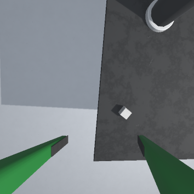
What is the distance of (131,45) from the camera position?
1.242 ft

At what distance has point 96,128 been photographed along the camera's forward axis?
1.401ft

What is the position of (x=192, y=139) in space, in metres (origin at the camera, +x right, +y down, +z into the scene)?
(0.375, 0.165, 0.437)

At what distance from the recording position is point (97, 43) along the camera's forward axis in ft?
3.648

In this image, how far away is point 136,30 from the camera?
37.1 cm

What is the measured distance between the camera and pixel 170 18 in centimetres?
29.5

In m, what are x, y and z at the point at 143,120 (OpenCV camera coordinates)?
(0.169, 0.085, 0.422)

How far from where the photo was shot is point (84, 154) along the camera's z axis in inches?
51.16

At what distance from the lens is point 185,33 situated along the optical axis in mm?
369

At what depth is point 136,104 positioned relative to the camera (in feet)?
1.353

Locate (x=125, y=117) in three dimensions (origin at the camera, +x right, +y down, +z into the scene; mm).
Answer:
(97, 64, 391)

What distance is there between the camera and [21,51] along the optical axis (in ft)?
3.713
